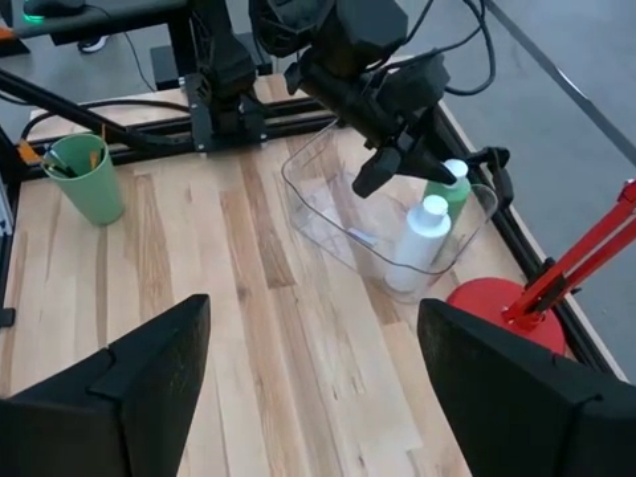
**Forward gap along the tool axis between gripper tips and the bottle at (427, 227) in cm?**
Something like 35.6 cm.

**What's the lateral misalignment of the bottle at (427, 227) relative to the jaws in cm?**
From here, 15.6 cm right.

